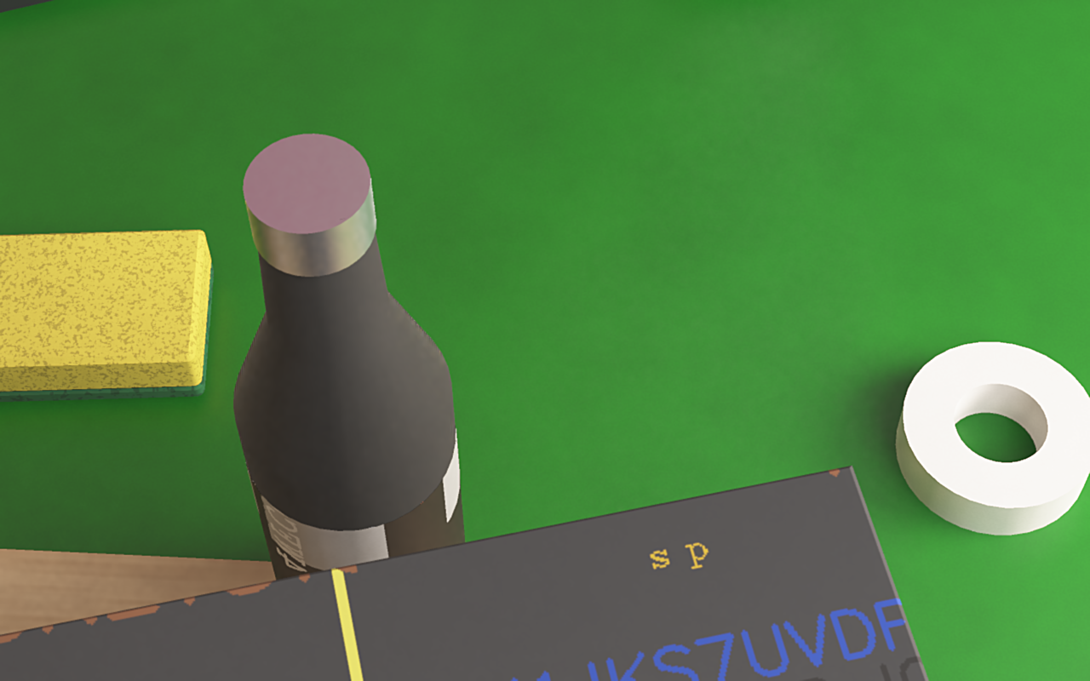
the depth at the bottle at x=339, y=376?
508 millimeters.
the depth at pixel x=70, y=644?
346 millimeters.
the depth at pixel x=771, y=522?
359 millimeters.
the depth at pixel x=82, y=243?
718 millimeters.
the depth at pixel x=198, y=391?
708 millimeters.
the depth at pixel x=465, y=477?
692 millimeters.
